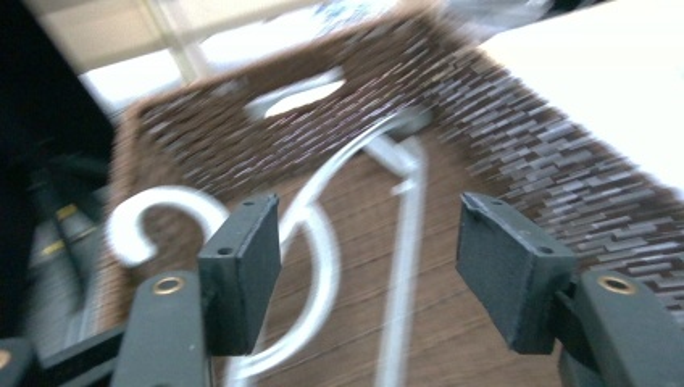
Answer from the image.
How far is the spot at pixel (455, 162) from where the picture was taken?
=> Approximately 0.326 m.
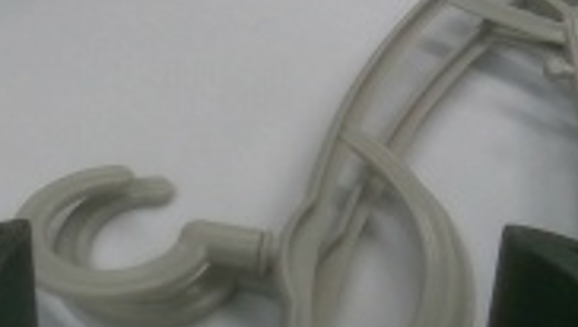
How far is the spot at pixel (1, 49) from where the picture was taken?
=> Approximately 0.301 m.
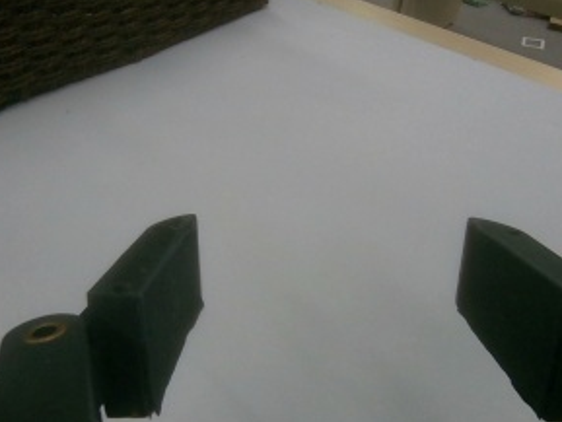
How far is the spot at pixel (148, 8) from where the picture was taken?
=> Approximately 0.381 m.
